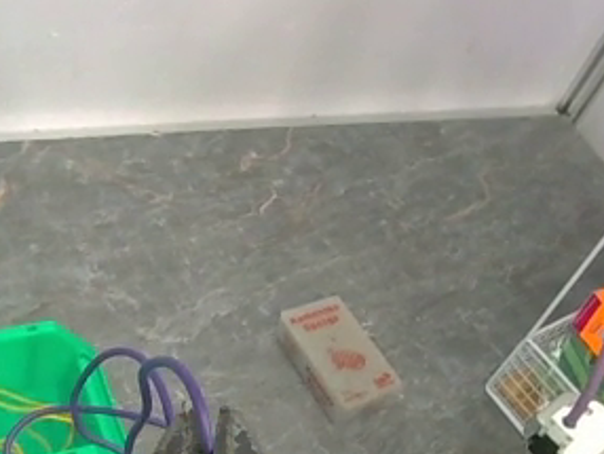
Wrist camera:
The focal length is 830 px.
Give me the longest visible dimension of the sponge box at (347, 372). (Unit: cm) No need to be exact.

11 centimeters

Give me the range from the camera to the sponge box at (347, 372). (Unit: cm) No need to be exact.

72 centimeters

